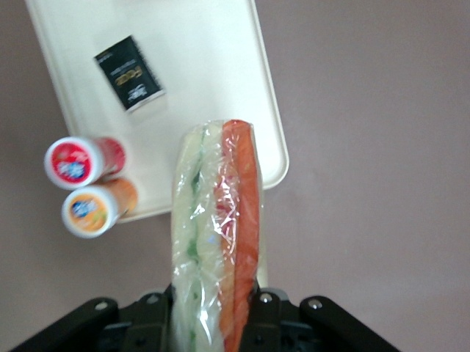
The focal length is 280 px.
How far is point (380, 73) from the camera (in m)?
0.36
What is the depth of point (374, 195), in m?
0.38
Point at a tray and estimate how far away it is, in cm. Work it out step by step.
Location: (201, 45)
Opposite edges: (63, 114), (267, 65)
Apparent size = sqrt((267 - 63)^2 + (114 - 65)^2) = 210 px
Physical size ≈ 27.4 cm
Depth = focal length * physical size / apparent size = 280 * 27.4 / 210 = 36.5 cm
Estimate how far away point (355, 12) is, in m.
0.35
